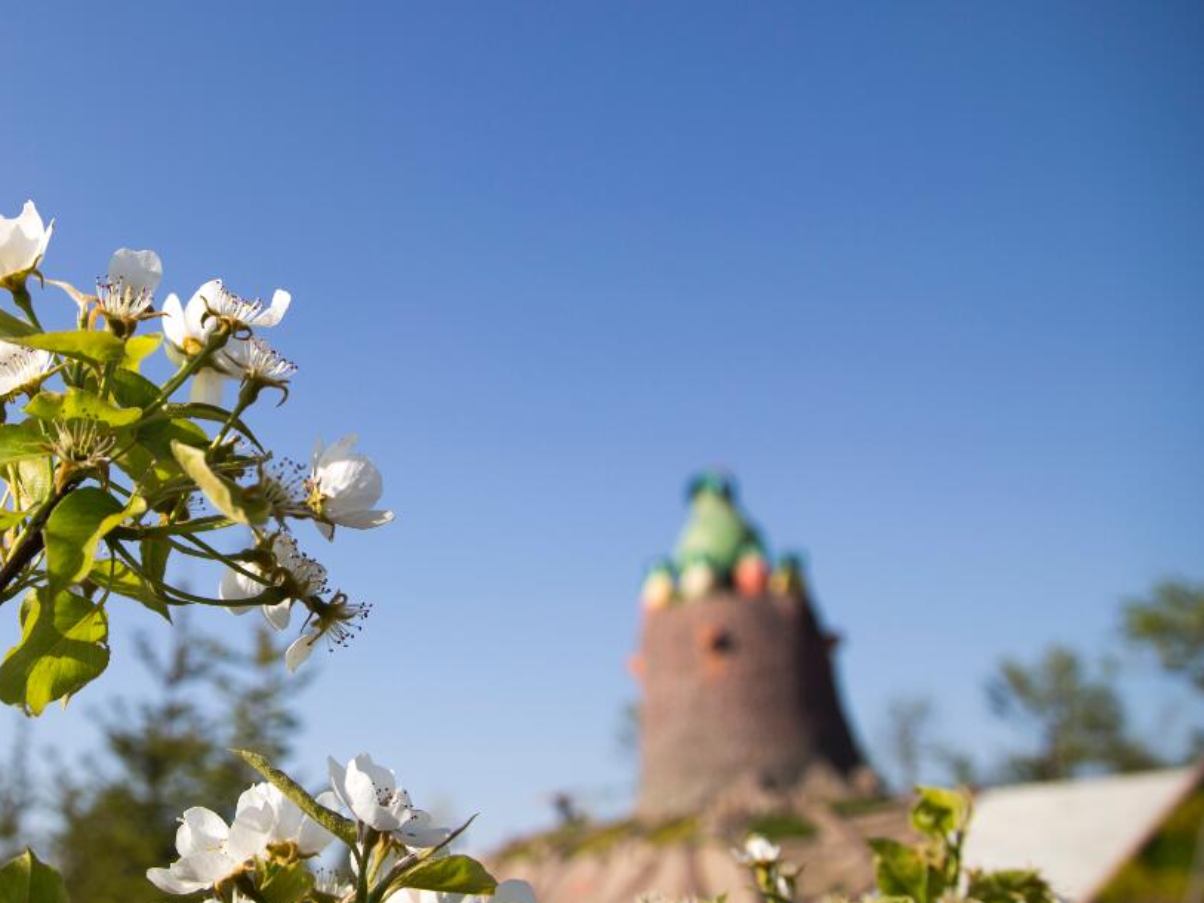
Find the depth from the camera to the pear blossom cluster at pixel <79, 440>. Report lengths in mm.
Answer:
Approximately 363 mm
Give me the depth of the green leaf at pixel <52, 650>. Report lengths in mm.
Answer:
Approximately 387 mm
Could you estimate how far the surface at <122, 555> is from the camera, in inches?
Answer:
Approximately 14.8 in
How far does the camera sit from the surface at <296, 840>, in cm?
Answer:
Approximately 38.7 cm
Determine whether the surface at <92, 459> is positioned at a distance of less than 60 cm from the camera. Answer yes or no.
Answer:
Yes
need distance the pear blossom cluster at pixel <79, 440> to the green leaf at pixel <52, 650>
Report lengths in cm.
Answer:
Approximately 5.4 cm
